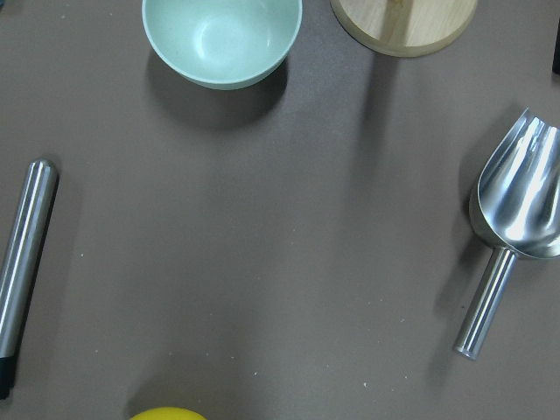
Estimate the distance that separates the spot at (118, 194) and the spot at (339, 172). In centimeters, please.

Close to 20.6 cm.

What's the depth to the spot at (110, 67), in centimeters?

That's 39.0 cm.

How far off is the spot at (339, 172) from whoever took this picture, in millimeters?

The depth is 381 mm.

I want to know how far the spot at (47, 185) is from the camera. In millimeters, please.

That's 360 mm.

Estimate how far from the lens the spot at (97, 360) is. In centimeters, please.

Close to 35.6 cm.

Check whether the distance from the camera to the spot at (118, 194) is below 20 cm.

no

